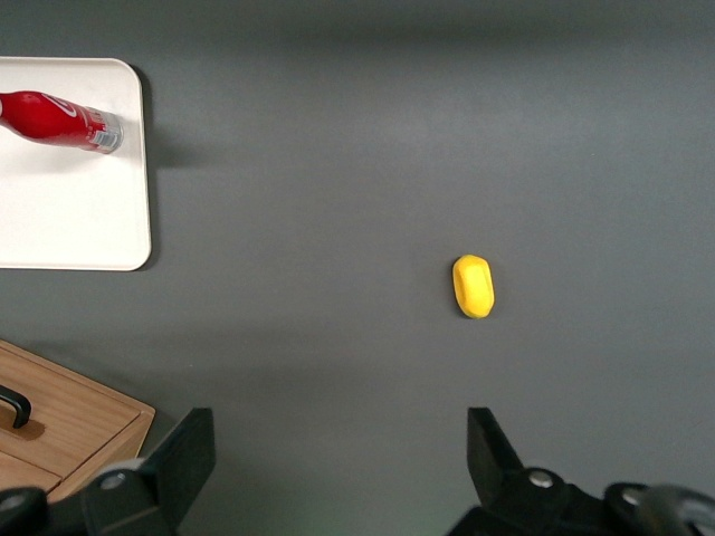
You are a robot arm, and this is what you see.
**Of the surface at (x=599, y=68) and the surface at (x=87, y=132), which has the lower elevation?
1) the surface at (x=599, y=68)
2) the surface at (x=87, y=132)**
1) the surface at (x=599, y=68)

